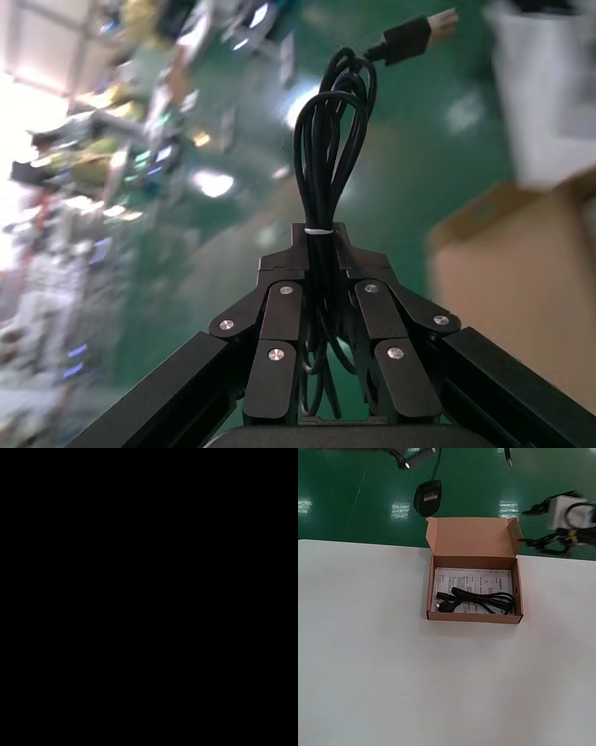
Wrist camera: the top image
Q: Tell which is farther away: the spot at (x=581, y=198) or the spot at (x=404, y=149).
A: The spot at (x=404, y=149).
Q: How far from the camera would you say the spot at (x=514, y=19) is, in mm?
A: 636 millimeters.
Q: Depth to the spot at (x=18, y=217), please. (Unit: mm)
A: 4182 millimeters.
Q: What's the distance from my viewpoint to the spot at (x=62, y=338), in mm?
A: 4165 millimeters.
